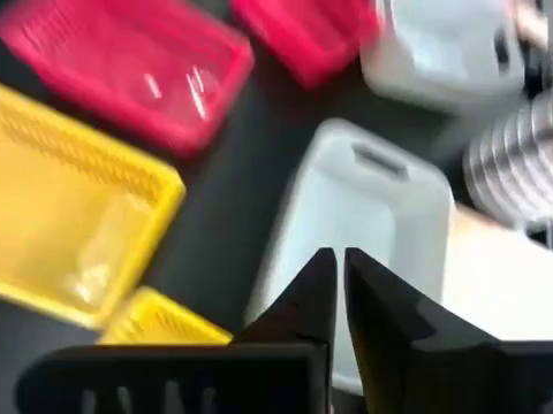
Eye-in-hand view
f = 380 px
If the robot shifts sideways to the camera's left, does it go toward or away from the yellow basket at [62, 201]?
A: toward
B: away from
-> A: toward
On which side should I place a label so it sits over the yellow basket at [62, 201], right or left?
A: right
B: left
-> B: left
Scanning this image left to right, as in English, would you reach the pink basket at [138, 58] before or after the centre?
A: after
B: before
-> B: before
